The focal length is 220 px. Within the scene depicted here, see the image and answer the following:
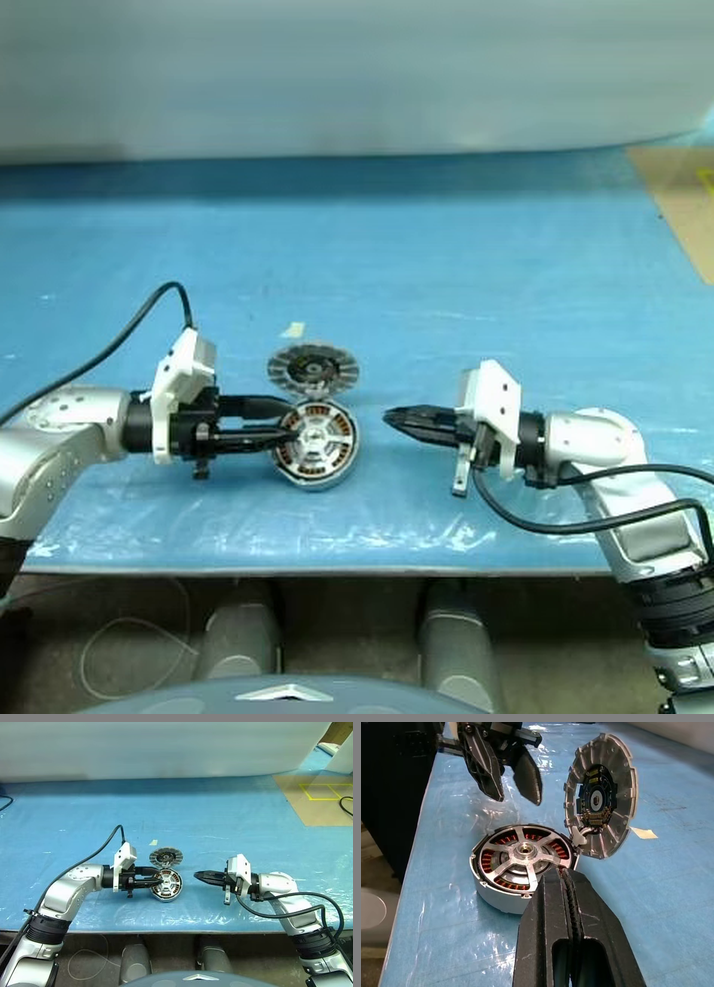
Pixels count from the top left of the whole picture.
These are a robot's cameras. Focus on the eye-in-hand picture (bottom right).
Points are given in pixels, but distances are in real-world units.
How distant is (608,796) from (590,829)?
3.2cm

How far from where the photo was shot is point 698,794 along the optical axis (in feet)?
1.283

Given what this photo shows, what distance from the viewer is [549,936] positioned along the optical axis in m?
0.062

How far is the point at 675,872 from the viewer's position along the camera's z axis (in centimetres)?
23.2

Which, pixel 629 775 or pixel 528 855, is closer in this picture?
pixel 629 775

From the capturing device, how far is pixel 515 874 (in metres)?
0.172

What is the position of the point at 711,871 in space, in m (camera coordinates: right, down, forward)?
(0.196, 0.019, 0.237)

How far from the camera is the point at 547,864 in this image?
0.595 feet

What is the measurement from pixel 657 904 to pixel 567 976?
171 millimetres

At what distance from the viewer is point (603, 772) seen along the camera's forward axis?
0.153 metres

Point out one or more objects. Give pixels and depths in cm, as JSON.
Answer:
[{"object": "silver spoked rotor", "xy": [524, 855], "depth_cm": 18.3}]

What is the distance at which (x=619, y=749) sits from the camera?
0.133 meters

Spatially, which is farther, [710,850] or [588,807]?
[710,850]

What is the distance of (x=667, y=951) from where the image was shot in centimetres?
16.7

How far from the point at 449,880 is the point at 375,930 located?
187mm

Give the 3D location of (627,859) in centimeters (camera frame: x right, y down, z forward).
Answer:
(10.5, 0.6, 24.3)

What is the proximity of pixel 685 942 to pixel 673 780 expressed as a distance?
0.370 metres

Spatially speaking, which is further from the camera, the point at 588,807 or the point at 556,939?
the point at 588,807
